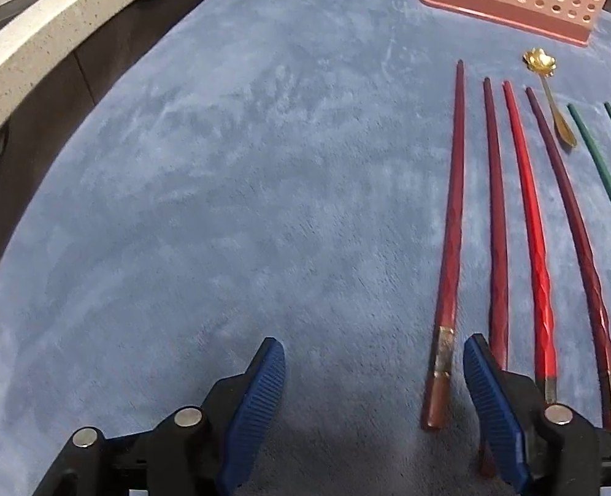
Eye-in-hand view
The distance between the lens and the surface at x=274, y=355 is twelve centimetres.
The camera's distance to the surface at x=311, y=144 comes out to twenty centimetres.
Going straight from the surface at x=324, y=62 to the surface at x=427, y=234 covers fifteen centimetres.
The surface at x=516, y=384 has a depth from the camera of eight centimetres.
